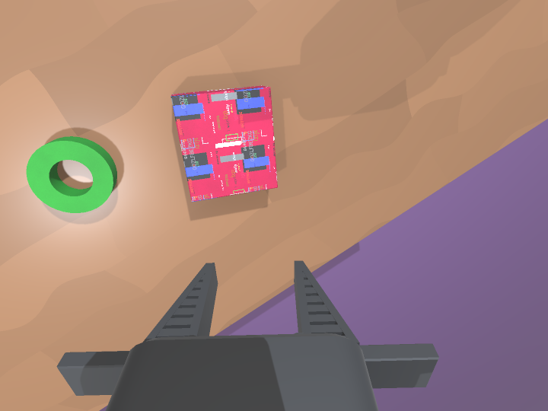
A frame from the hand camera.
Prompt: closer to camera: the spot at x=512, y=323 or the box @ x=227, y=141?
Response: box @ x=227, y=141

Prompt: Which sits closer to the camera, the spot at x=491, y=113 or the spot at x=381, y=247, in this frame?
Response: spot at x=491, y=113

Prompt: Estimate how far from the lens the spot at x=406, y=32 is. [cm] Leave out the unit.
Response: 30.8

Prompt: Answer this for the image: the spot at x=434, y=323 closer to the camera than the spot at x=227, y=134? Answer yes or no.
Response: no

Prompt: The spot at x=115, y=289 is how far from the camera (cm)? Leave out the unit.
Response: 33.1

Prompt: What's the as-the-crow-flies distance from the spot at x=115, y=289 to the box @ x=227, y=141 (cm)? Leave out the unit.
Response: 20.2

